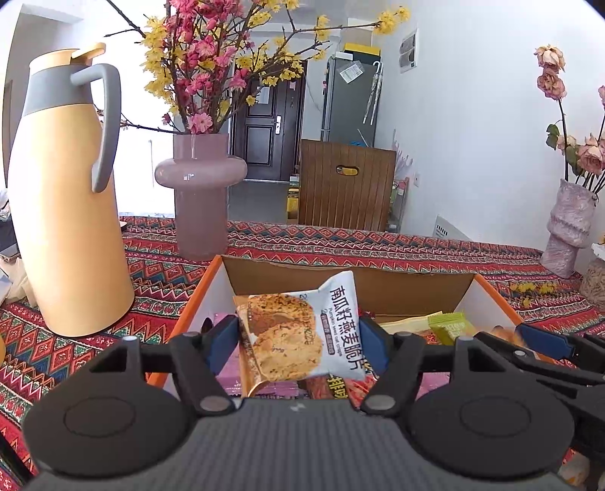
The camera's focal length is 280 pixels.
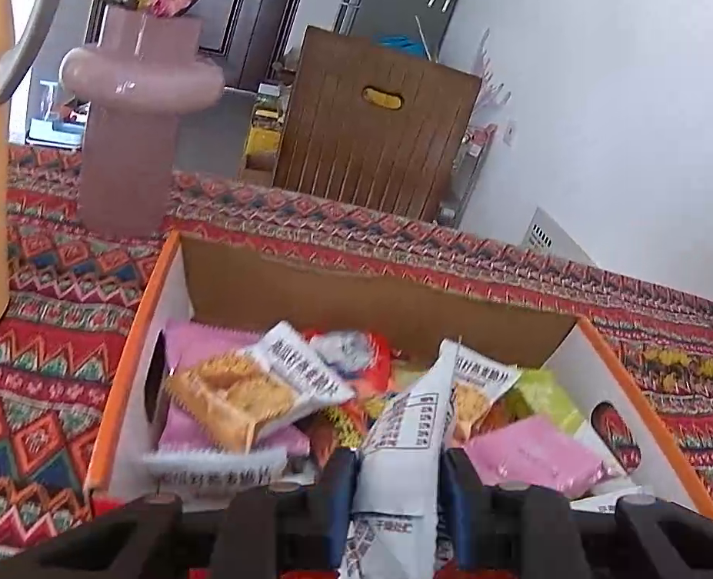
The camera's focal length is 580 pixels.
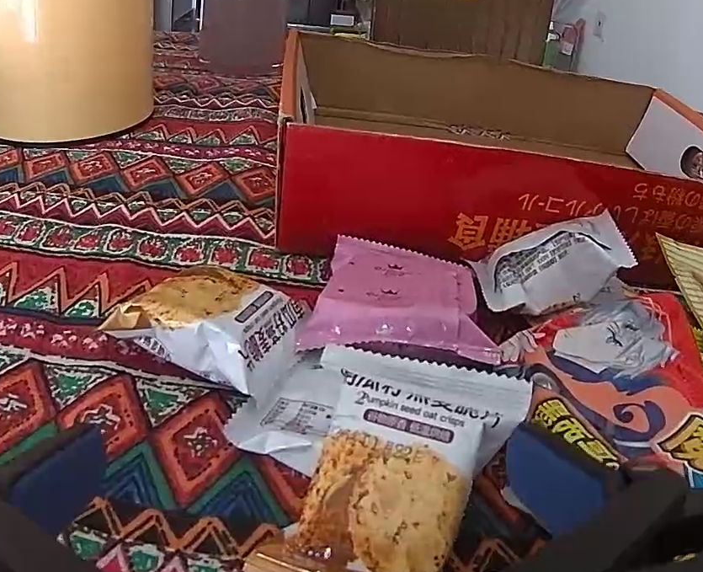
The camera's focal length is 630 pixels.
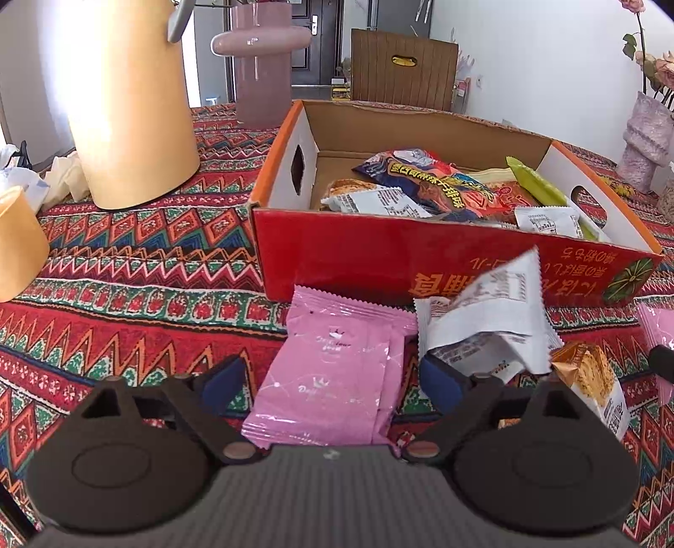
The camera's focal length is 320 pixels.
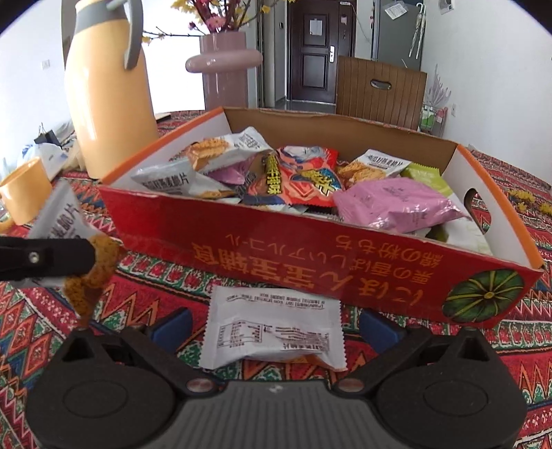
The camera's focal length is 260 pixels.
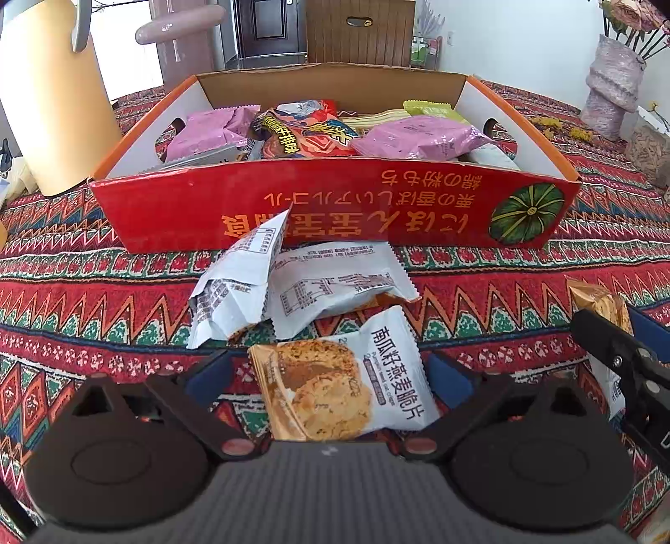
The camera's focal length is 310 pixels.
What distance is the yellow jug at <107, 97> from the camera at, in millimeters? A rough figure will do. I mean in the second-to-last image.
249
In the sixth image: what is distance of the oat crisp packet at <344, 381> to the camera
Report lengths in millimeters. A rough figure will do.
127
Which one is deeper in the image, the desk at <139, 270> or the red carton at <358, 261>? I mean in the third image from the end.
desk
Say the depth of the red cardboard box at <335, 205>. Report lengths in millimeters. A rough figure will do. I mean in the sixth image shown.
173
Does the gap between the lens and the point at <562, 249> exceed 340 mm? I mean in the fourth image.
Nope.
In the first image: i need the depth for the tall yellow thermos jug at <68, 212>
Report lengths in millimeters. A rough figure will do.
201
